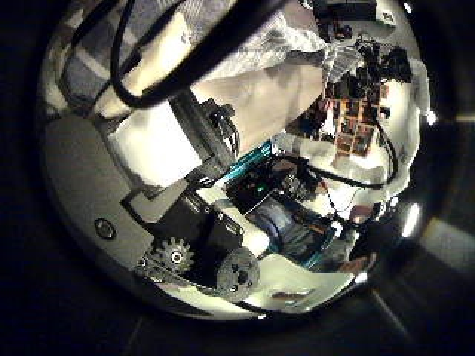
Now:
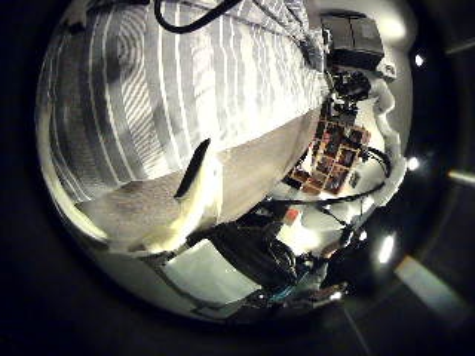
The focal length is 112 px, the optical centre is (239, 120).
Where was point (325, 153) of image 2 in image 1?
[347, 114]
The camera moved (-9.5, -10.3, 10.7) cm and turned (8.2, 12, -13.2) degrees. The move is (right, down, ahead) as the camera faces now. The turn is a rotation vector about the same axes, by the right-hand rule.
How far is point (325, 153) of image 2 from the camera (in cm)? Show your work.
Match in image 1: (347, 114)
Lens distortion: too large to triangulate
Depth by eye ≈ 192.3 cm
